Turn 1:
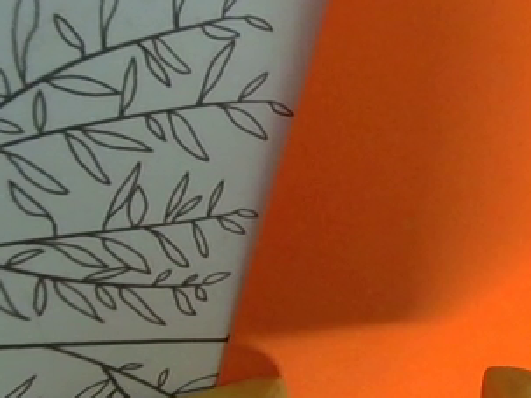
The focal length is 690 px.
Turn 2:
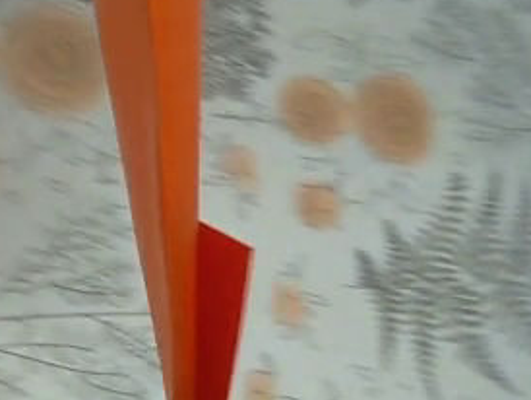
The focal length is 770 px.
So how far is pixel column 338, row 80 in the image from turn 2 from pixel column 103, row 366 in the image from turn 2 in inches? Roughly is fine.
6 inches

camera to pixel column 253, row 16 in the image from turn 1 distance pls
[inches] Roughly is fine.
3 inches

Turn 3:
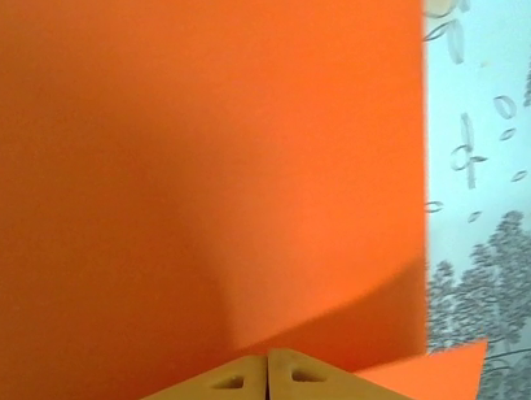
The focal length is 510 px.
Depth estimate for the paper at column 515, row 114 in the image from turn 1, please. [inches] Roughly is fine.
4 inches

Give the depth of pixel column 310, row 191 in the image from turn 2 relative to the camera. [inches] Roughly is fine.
12 inches

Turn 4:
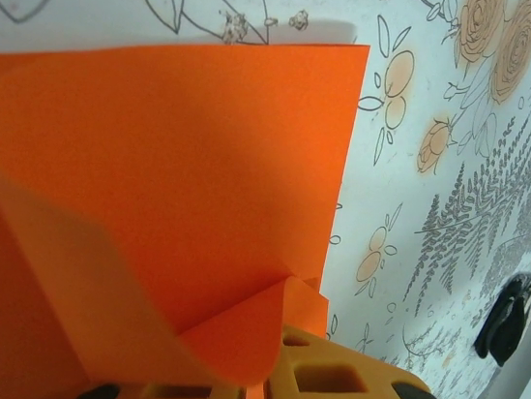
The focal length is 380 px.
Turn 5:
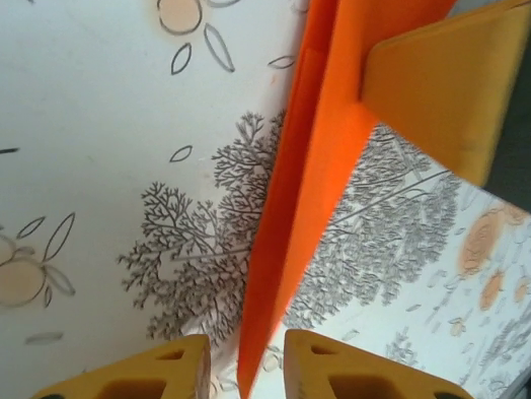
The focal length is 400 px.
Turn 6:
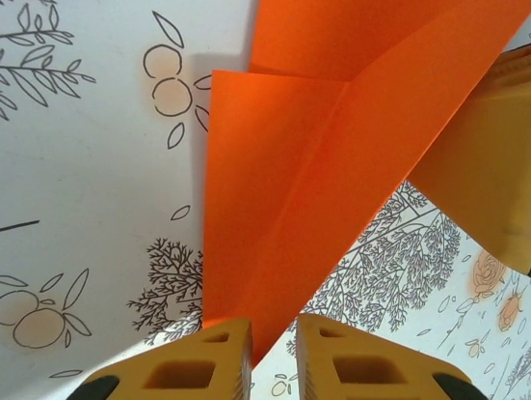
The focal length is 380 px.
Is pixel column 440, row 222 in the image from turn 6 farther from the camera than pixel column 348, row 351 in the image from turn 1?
yes

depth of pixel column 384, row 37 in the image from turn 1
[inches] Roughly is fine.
3 inches

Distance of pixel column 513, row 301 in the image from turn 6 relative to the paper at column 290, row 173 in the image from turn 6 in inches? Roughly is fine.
6 inches

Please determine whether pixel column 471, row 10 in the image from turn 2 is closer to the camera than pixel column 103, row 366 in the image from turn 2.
no

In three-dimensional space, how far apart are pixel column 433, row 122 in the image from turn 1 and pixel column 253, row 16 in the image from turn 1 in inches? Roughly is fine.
1 inch

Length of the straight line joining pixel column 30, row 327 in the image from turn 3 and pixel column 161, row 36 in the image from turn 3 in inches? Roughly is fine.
2 inches

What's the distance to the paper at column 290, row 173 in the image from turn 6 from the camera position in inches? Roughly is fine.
4 inches

